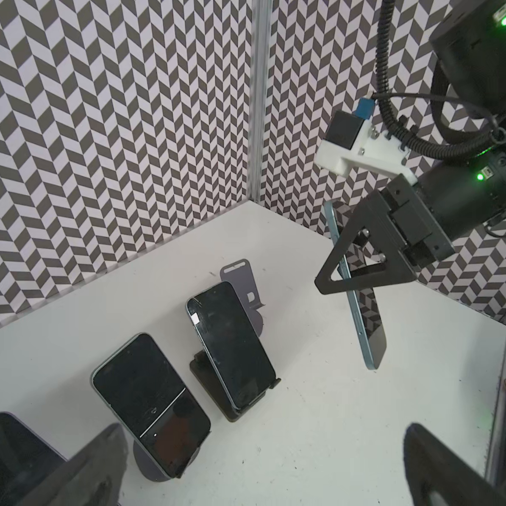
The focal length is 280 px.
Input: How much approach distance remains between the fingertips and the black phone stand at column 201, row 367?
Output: That'd be 28.3 centimeters.
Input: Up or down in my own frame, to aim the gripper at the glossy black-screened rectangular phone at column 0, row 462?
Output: The gripper should go down.
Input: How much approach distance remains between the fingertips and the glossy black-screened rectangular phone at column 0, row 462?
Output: That'd be 8.9 centimeters.
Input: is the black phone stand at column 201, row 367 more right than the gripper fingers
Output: No.
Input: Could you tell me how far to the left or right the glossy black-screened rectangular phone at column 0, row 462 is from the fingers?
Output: Estimate: 21.6 centimeters to the left.
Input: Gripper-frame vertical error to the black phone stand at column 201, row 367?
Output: The gripper should go 23.9 centimeters down.
